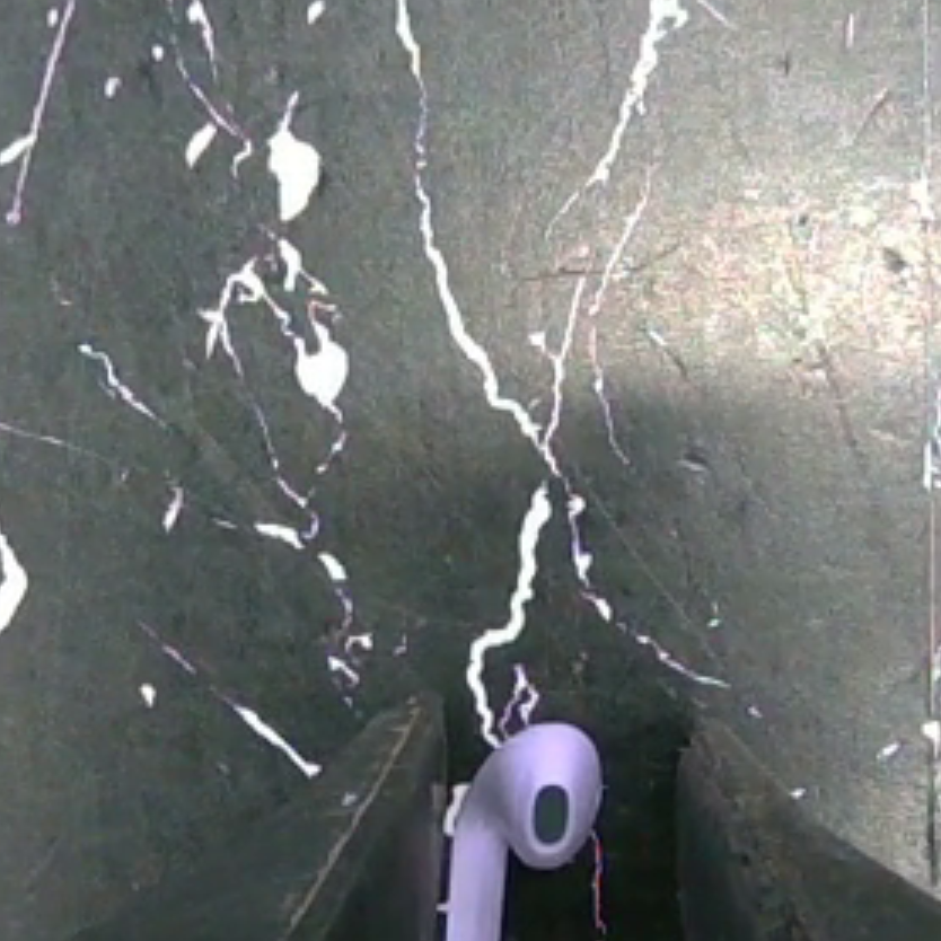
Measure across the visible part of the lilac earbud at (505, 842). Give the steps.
Real span ≈ 2.8 cm
Edges: (443, 929), (583, 734)
Span in pixels = √((583 − 443)² + (929 − 734)²) = 240 px
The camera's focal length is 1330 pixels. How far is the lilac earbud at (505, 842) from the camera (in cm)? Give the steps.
Depth = focal length × real span / span in pixels = 1330 × 2.8 / 240 = 15.5 cm
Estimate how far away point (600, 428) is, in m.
0.149
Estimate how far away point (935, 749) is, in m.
0.150
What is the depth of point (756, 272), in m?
0.146
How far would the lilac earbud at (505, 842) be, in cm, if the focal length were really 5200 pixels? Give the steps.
Depth = focal length × real span / span in pixels = 5200 × 2.8 / 240 = 60.7 cm
